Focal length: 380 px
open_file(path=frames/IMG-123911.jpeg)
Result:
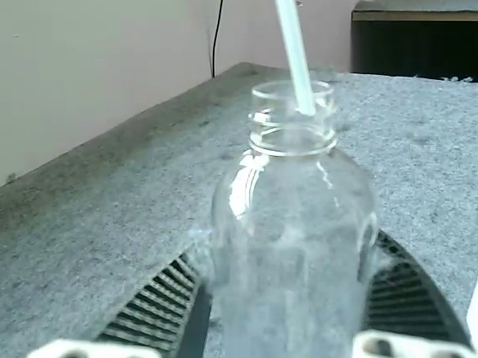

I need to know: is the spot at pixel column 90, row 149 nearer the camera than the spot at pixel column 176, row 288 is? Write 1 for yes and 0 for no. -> 0
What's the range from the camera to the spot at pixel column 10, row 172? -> 46.6 cm.
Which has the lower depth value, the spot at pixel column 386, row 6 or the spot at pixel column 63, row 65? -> The spot at pixel column 63, row 65.
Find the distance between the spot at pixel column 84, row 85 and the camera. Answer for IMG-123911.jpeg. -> 51.7 cm.
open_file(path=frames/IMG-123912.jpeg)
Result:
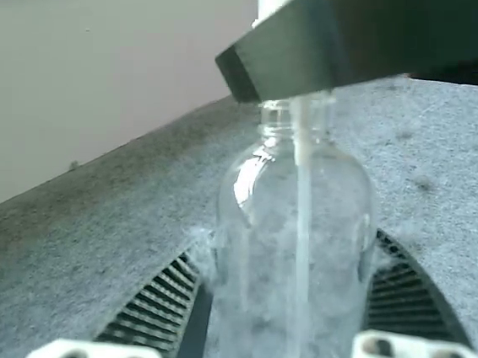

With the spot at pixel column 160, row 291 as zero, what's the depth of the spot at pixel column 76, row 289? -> 20.2 cm.
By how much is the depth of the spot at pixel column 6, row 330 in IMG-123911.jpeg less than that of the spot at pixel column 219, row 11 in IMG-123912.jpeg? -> 31.8 cm.
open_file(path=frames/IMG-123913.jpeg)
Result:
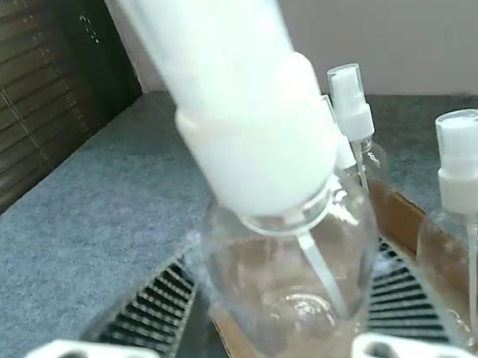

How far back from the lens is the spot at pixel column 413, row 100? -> 41.5 cm.
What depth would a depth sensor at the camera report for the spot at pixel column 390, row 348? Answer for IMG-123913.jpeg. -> 7.2 cm.
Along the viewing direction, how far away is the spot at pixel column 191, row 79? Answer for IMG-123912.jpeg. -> 58.9 cm.
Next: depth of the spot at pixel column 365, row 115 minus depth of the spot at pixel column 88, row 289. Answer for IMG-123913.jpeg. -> -11.9 cm.
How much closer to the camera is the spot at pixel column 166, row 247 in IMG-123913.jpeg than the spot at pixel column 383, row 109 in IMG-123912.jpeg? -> 17.9 cm.
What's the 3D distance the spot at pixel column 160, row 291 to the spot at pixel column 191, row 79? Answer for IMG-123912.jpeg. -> 52.3 cm.
